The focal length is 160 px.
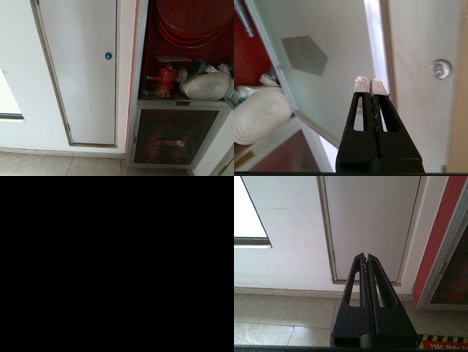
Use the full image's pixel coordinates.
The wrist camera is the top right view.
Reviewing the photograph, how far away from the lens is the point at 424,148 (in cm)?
56.1

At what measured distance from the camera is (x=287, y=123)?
2.552 feet

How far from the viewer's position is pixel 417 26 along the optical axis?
15.27 inches

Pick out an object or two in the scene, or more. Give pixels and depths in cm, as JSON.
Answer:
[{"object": "white rolled hose", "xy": [256, 114], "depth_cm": 69.5}, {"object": "opened door", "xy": [320, 63], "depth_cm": 45.8}]

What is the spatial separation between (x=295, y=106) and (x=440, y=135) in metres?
0.62

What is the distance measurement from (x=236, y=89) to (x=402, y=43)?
66.3 centimetres

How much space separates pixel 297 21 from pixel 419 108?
1.454ft

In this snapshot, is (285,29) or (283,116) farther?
(283,116)

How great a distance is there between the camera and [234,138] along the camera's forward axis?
2.106 ft

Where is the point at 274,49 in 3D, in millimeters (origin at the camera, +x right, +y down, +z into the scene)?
(-303, -151, 634)

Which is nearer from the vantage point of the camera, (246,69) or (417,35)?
(417,35)

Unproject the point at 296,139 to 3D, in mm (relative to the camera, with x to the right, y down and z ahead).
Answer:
(-280, 265, 817)

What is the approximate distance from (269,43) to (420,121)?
0.63 metres

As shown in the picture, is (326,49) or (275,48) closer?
(326,49)

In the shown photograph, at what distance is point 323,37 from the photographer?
15.70 inches

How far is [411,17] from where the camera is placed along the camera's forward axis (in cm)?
38.6

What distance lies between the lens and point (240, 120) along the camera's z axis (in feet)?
2.14

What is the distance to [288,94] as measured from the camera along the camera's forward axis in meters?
0.74
